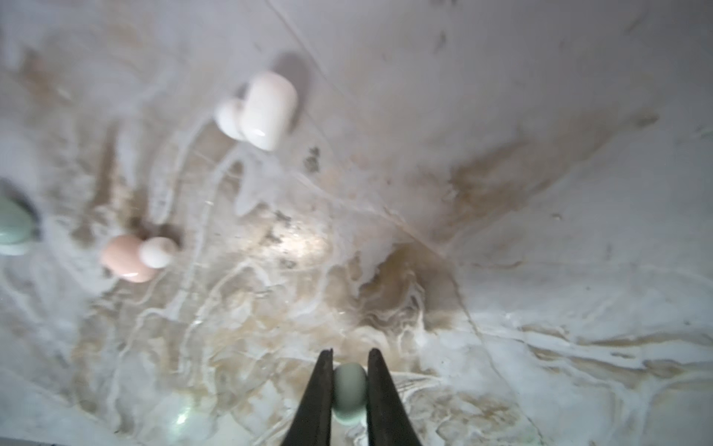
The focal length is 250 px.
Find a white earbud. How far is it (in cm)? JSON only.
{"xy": [253, 119], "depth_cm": 7.5}
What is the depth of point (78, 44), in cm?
8.5
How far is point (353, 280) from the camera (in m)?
0.108
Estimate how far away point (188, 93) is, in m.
0.087
